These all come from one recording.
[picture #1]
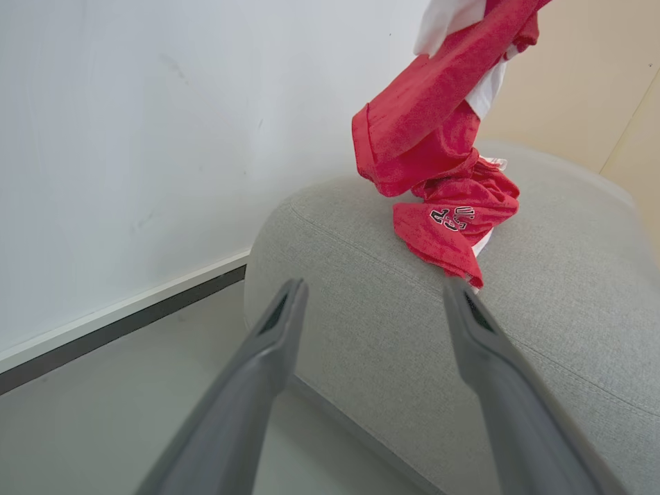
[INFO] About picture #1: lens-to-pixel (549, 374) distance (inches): 11.4
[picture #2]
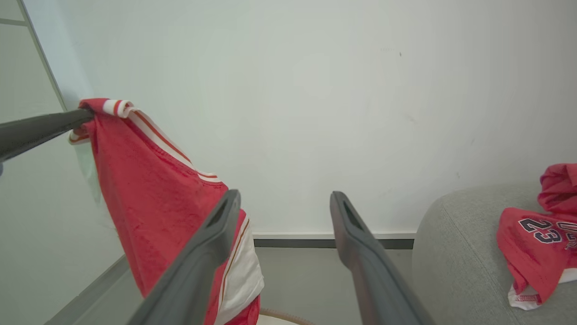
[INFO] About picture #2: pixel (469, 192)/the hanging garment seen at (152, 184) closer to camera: hanging garment seen at (152, 184)
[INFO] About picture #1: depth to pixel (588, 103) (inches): 46.6
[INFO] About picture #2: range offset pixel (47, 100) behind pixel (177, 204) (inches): 19.7
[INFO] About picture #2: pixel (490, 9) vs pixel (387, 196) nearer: pixel (490, 9)
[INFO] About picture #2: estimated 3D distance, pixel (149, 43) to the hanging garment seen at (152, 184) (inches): 27.7
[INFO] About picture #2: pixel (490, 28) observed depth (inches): 20.1
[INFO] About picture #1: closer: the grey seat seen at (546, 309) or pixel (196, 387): grey seat seen at (546, 309)
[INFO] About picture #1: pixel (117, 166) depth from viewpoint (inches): 19.7
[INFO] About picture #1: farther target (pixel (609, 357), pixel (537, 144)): pixel (537, 144)
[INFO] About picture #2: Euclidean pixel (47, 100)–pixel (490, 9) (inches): 48.6
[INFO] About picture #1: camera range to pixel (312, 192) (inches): 18.7
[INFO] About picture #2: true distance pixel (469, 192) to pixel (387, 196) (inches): 11.8
